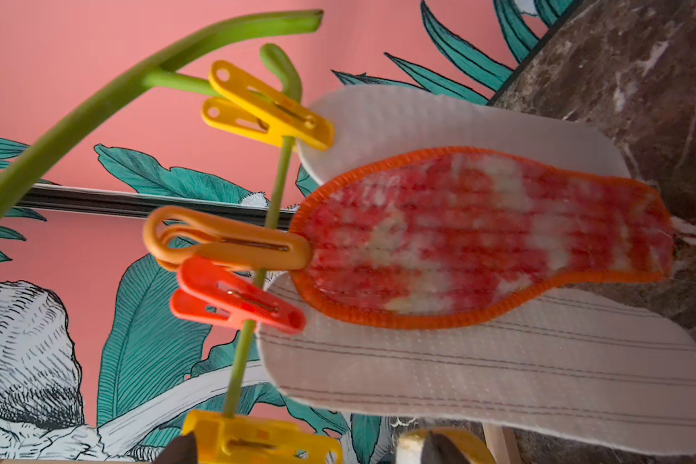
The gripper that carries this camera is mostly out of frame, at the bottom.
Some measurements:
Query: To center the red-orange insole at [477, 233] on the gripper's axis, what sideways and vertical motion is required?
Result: 7.6 cm to the right, 2.2 cm up
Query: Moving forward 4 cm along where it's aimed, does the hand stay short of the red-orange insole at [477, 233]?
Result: yes
